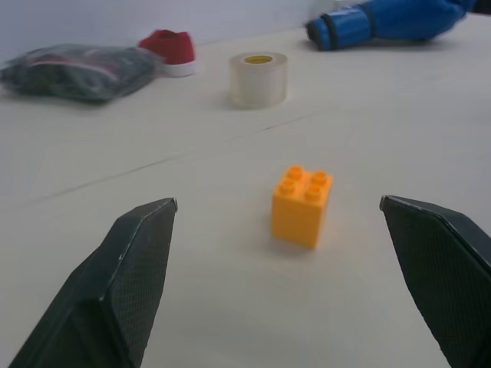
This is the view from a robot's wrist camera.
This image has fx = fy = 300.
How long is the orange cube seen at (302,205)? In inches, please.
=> 2 in
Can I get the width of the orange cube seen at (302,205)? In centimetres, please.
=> 3 cm
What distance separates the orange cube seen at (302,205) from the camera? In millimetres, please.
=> 179 mm
